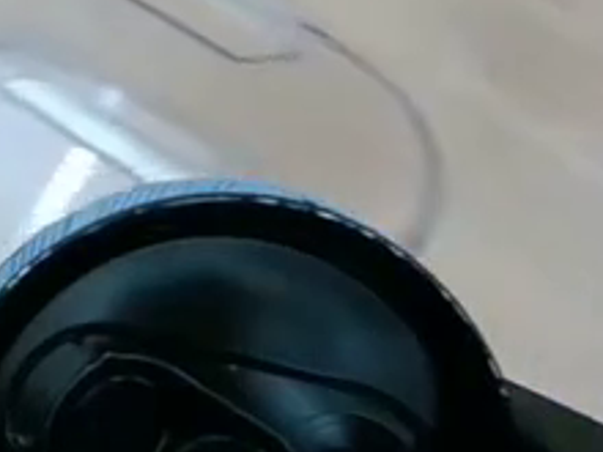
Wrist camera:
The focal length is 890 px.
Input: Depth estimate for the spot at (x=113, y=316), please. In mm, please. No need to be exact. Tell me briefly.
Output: Close to 82 mm.
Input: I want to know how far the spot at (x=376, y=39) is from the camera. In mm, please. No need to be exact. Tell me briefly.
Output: About 322 mm.
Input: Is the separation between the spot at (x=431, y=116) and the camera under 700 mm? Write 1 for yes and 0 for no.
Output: 1
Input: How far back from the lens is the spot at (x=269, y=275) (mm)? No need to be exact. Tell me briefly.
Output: The camera is 86 mm from the spot at (x=269, y=275).
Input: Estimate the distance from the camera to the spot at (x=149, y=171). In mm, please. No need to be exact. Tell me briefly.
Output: I'd say 304 mm.
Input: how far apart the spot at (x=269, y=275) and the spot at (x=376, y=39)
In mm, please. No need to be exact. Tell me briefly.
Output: Around 248 mm.
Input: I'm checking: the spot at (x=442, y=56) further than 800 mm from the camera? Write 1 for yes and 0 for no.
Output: 0
